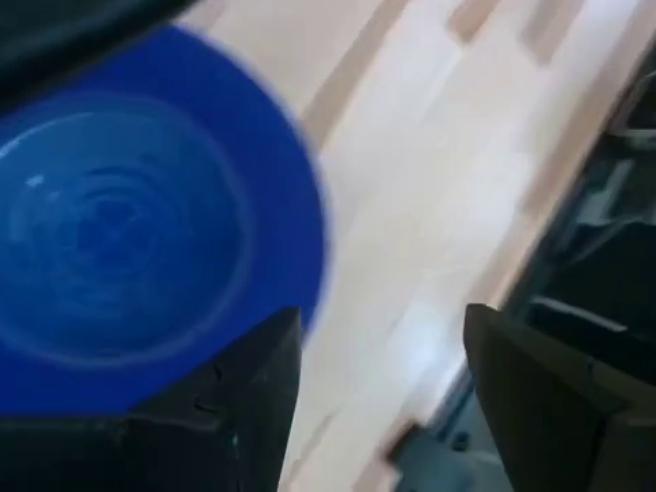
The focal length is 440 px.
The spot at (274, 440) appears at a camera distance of 80 mm.
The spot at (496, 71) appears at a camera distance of 217 mm.
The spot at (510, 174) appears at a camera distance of 230 mm.
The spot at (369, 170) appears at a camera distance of 196 mm.
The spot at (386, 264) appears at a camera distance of 206 mm.
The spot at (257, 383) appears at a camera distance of 69 mm.
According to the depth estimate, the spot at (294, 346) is 93 mm from the camera.
